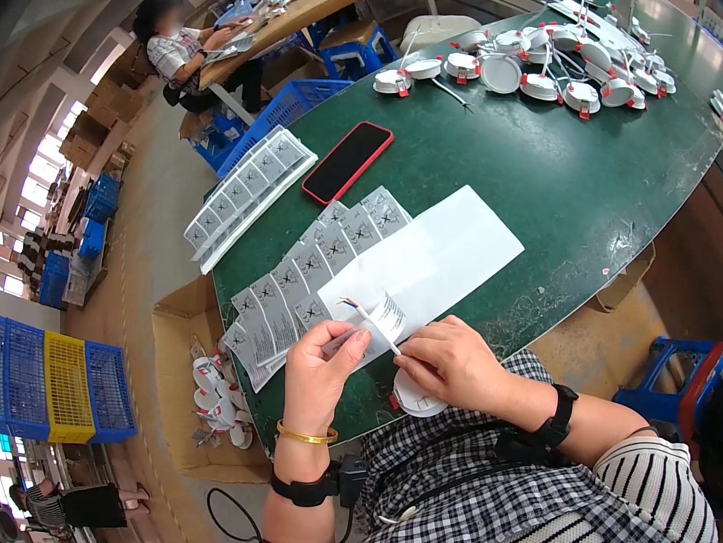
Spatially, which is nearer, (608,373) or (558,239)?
(558,239)

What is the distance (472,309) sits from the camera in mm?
332

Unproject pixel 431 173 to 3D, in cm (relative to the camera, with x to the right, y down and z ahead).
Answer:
(10.3, -14.5, 41.0)

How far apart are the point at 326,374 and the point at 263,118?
1.420 metres

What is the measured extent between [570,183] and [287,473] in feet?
1.663

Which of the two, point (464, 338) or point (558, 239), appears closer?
point (464, 338)

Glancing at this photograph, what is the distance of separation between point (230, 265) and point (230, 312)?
8.9 centimetres

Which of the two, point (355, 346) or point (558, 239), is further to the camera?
point (558, 239)

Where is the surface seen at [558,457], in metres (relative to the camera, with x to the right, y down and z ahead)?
(0.243, 0.229, 0.246)

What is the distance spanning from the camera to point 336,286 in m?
0.398

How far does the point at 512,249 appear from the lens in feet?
1.084

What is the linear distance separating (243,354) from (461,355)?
33.7cm

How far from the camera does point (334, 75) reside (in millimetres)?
1363

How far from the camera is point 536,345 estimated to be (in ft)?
3.022

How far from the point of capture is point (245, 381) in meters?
0.414

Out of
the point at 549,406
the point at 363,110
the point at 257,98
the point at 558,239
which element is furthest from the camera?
the point at 257,98

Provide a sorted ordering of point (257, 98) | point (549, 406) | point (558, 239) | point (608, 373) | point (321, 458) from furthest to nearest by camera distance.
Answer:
point (257, 98) → point (608, 373) → point (558, 239) → point (321, 458) → point (549, 406)

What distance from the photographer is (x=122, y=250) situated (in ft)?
7.341

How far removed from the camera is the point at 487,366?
0.851ft

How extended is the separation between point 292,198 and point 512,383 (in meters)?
0.437

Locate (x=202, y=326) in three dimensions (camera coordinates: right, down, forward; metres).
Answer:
(-0.463, 0.156, 0.752)

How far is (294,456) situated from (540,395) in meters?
0.257

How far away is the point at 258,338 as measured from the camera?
0.426 m
